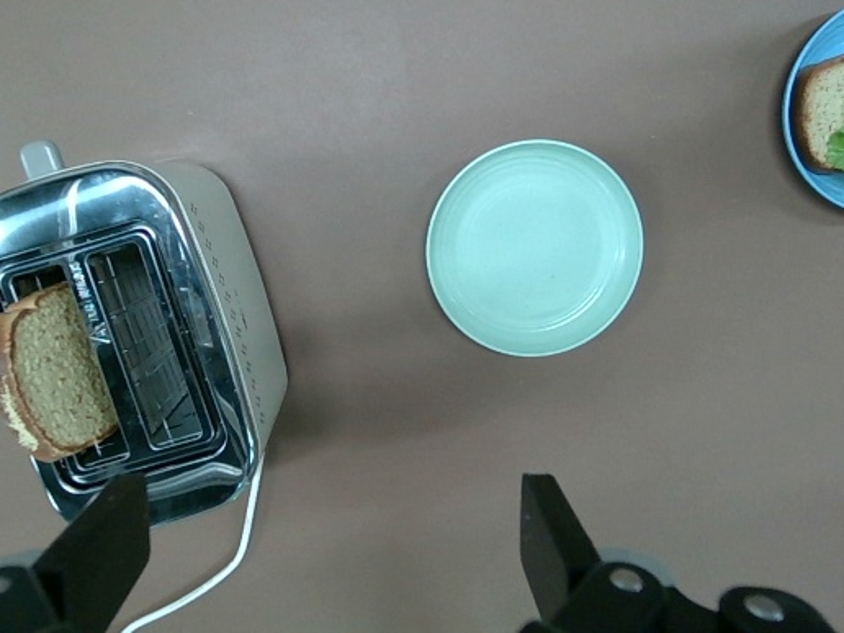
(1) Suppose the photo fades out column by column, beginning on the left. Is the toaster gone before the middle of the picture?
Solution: Yes
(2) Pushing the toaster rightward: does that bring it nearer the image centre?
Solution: Yes
